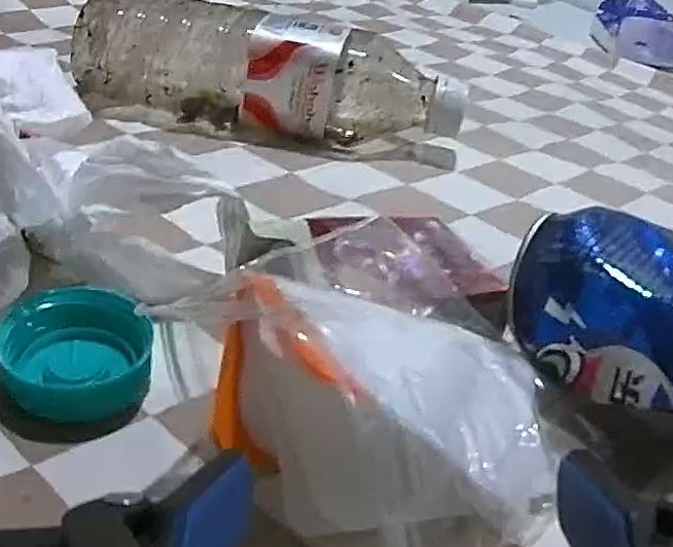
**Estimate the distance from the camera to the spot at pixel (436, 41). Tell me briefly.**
About 66.1cm.

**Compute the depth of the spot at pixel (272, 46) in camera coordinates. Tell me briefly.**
39.3cm from the camera.

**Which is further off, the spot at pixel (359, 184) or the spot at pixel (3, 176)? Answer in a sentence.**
The more distant is the spot at pixel (359, 184).

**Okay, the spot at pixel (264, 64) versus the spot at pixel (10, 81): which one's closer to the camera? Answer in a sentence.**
The spot at pixel (10, 81) is closest.

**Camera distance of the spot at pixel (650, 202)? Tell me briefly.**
42.2cm.

